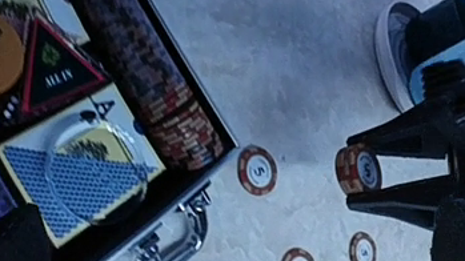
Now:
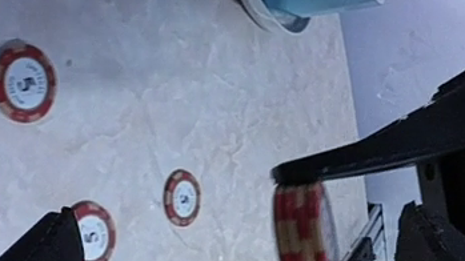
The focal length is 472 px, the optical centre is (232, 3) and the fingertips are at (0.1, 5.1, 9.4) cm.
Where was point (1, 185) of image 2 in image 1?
[245, 234]
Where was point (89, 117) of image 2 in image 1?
[298, 193]
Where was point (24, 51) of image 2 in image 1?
[256, 151]
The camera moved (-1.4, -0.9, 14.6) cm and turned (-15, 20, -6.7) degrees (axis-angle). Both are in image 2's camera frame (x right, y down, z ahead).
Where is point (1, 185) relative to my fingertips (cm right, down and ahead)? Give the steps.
Same point in image 1: (245, 234)
Lens distortion: significant, but it mostly cancels in the depth
Corrected for the turn = (245, 234) rotated by (15, -20, 6.7) degrees = (61, 94)
Disparity in y = 94 − 185 = -91 px
Pixels from centre = 94 − 3 = 91 px
Depth = (focal length × move down − pixels from centre × move ahead) ÷ disparity = (472 × (-0.9) − 91 × 14.6) ÷ (-91) = (-424.8 − 1328.6) ÷ (-91) = -1753.4 ÷ (-91) = 19.3 cm
Right of the camera ≈ -10.9 cm
Down from the camera ≈ 8.6 cm
From the fingertips = (right, down, depth) − fingertips = (-10.9, 8.6, 19.3) − (0.1, 5.1, 9.4) = (-11.0, 3.5, 9.9) cm
Would closing now pinch that exact spot? no
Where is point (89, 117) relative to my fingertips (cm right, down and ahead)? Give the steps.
Same point in image 1: (298, 193)
Lens distortion: too large to triangulate
Estimated depth ≈ 25.7 cm
Right of the camera ≈ -8.2 cm
Down from the camera ≈ 6.5 cm
From the fingertips = (right, down, depth) − fingertips = (-8.2, 6.5, 25.7) − (0.1, 5.1, 9.4) = (-8.3, 1.4, 16.3) cm
Would closing now pinch that exact spot? no
